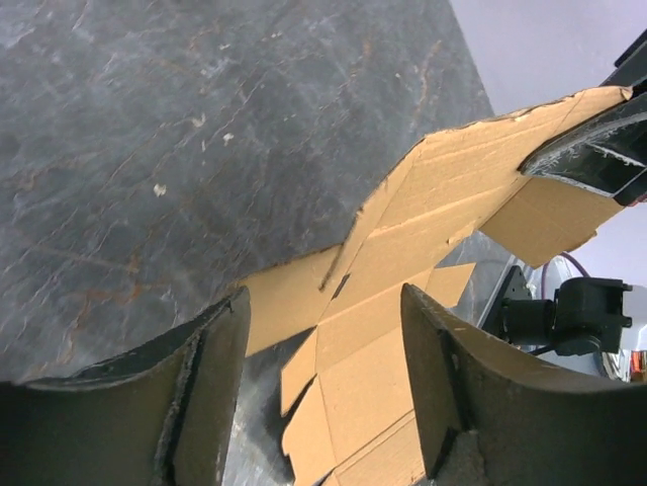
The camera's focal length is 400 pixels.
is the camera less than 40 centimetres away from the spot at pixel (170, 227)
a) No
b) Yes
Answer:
b
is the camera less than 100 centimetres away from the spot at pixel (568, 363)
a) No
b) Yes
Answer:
b
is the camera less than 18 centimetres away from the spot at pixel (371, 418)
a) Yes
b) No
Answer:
b
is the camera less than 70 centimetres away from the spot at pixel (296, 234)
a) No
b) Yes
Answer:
b
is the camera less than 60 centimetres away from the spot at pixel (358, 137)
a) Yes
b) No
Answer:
a
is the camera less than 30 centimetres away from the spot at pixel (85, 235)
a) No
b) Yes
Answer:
b
